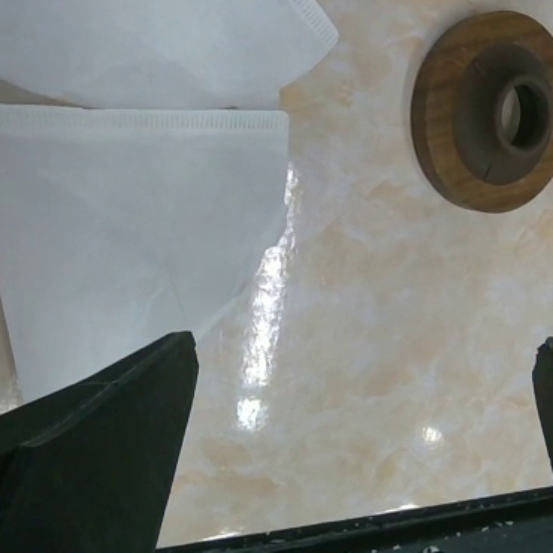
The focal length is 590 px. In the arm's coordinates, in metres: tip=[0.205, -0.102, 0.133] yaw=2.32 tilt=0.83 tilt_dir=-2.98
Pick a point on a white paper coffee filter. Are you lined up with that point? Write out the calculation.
White paper coffee filter: at (132, 220)
Where the gripper would land, going straight down: (218, 274)
Gap right in the picture ≈ -0.034 m
Gap up in the picture ≈ 0.025 m
Picture right, in the arm's axes = (cos(yaw), sin(yaw)) = (cos(2.32), sin(2.32)) = (-0.681, 0.732)
Picture up, in the arm's axes = (-sin(yaw), cos(yaw)) = (-0.732, -0.681)
Move = gap right × picture right + gap up × picture up = -0.034 × (-0.681, 0.732) + 0.025 × (-0.732, -0.681) = (0.005, -0.042) m
New position = tip + move = (0.205, -0.102) + (0.005, -0.042) = (0.210, -0.144) m
Length of the move = √(0.005² + (-0.042)²) = 0.042 m
Lined up (within 0.02 m)? 0.042 ≥ 0.02, so no
